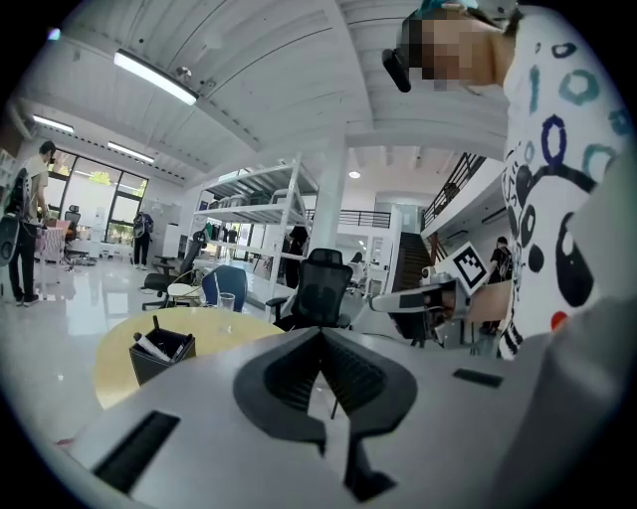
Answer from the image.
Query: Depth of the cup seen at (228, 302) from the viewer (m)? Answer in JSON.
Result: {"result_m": 0.459}
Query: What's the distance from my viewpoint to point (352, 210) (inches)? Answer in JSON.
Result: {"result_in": 297.9}
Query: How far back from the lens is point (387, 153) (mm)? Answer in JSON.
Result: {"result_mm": 5906}
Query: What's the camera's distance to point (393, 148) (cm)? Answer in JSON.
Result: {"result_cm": 546.3}
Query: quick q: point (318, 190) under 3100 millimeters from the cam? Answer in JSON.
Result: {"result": true}
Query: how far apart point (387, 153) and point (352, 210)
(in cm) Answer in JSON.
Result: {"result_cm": 326.8}
